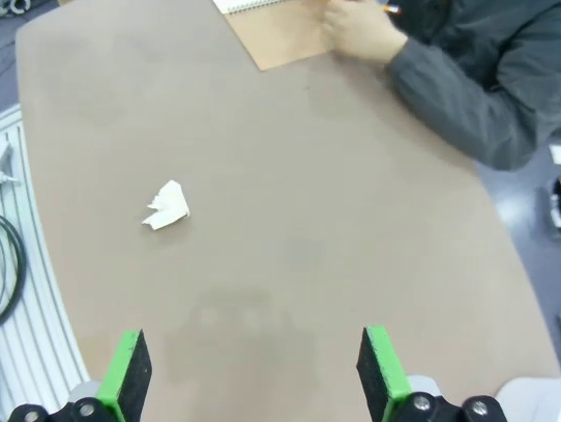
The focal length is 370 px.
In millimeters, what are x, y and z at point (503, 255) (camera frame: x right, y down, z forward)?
(326, 61, 481)

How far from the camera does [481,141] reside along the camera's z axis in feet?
1.547

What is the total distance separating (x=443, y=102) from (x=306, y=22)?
0.856ft

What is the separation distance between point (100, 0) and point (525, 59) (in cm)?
69.0

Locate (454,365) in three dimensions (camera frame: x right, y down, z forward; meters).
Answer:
(0.228, 0.195, 0.422)

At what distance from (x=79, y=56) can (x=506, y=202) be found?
5.796 feet

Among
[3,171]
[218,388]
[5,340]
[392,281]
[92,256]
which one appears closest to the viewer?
[218,388]

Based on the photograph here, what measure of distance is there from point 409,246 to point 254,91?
29.7cm

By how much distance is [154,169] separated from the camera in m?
0.457

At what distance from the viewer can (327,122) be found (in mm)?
509

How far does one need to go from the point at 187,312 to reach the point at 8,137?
0.531 metres

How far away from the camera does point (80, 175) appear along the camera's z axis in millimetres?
442

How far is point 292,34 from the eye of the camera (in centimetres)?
55.9

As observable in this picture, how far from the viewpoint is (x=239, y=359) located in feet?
1.302

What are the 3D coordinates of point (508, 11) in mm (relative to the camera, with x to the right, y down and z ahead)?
(329, -287, 416)

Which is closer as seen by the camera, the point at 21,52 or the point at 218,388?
the point at 218,388

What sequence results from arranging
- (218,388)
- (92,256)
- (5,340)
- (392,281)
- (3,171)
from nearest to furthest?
(218,388) → (92,256) → (392,281) → (5,340) → (3,171)

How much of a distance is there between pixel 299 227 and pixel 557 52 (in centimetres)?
43.2

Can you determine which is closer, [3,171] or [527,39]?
[527,39]

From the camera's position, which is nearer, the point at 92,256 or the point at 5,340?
the point at 92,256

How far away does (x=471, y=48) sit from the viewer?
0.503m

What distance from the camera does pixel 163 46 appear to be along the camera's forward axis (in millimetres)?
525

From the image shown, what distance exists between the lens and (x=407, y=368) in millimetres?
415
